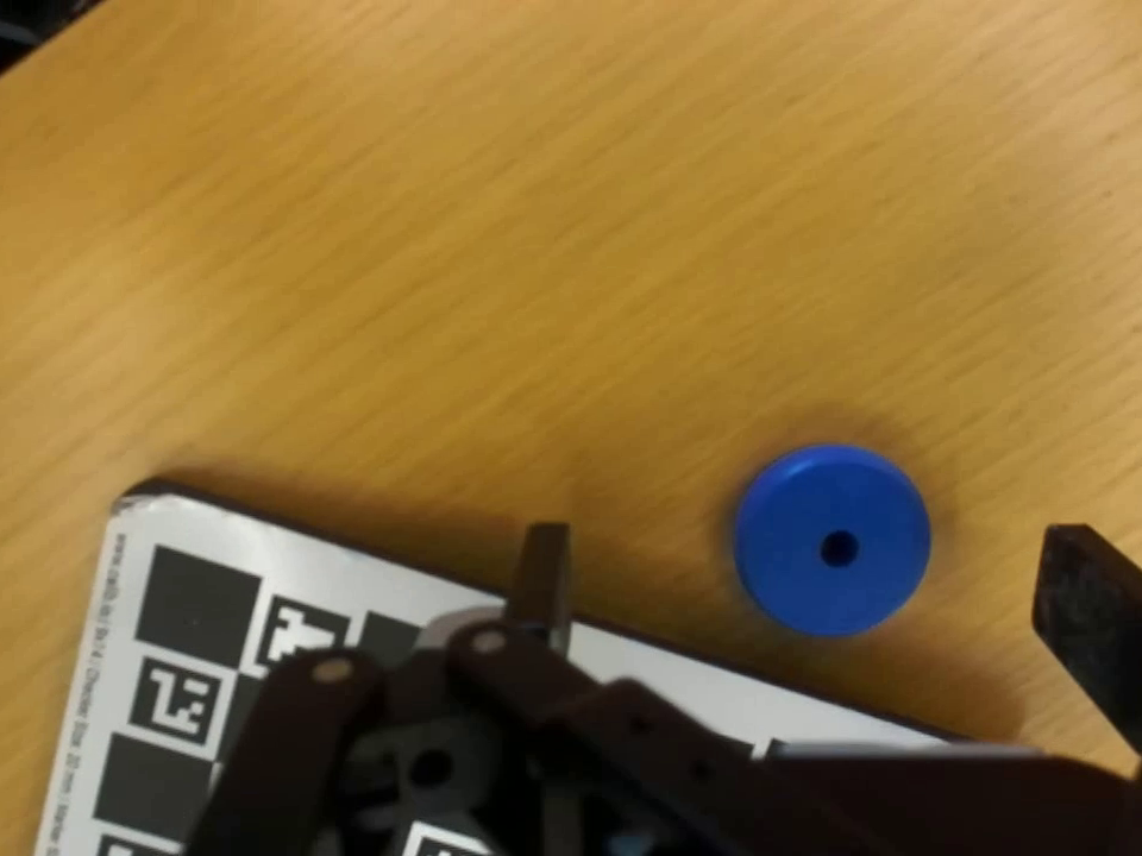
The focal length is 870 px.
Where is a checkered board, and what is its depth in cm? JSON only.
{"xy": [225, 592], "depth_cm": 16.2}
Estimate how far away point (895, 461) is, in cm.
17.3
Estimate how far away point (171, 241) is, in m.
0.154
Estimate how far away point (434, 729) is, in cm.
11.1
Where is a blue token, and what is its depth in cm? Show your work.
Position in the image: (833, 524)
Opposite edges: (734, 540), (930, 540)
Size in the image = 930 - 734 = 196 px
Actual size ≈ 3.7 cm
Distance = focal length · actual size / size in the image = 870 · 3.7 / 196 = 16.4 cm
